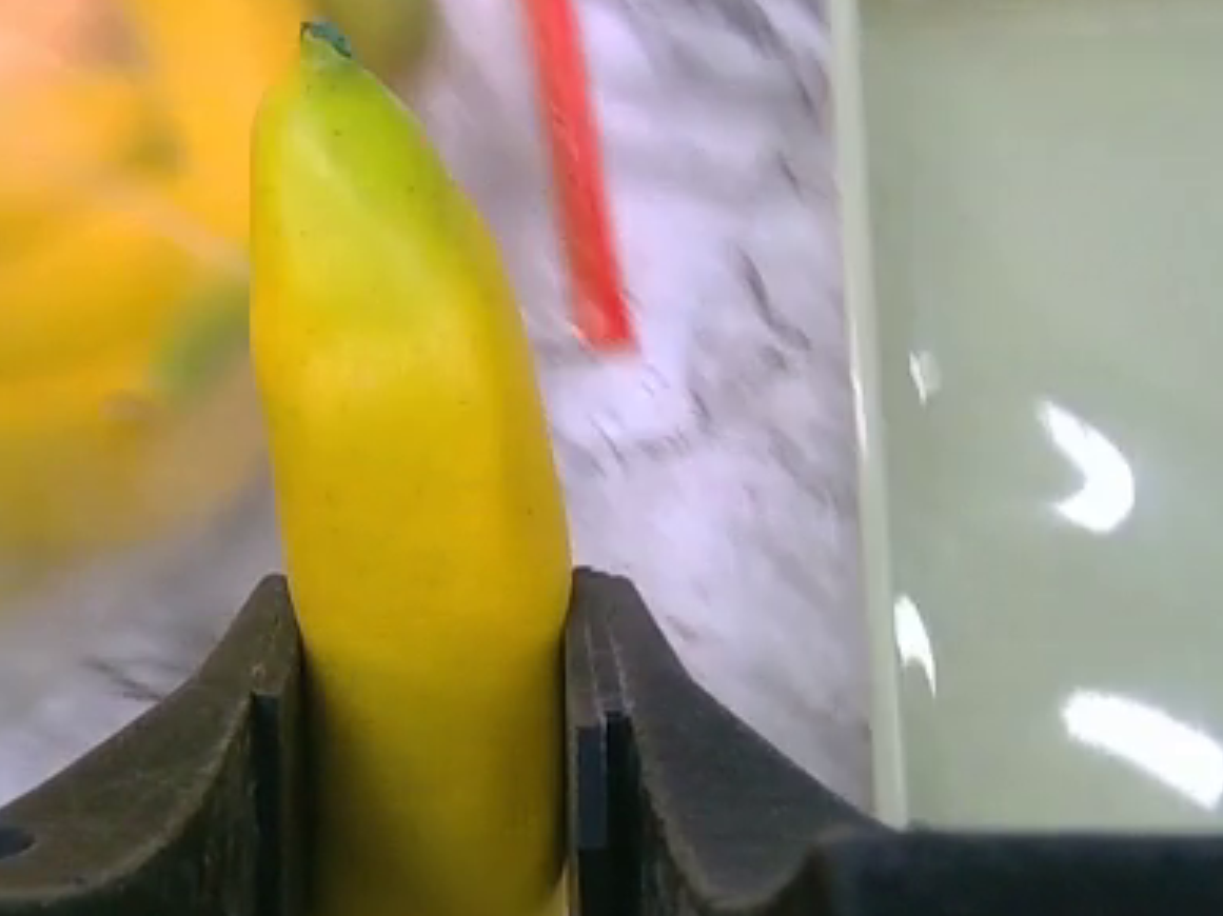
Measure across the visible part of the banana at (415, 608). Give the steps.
True size ≈ 2.6 cm
Endpoints: (297, 615), (568, 599)
Size in pixels = √((568 - 297)² + (615 - 599)²) = 271 px
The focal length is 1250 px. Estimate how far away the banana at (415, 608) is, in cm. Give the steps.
Depth = focal length × true size / size in pixels = 1250 × 2.6 / 271 = 12.0 cm
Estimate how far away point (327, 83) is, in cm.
11.5
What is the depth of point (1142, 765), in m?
0.282
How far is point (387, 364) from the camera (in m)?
0.112
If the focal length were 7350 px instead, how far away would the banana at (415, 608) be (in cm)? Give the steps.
Depth = focal length × true size / size in pixels = 7350 × 2.6 / 271 = 70.5 cm
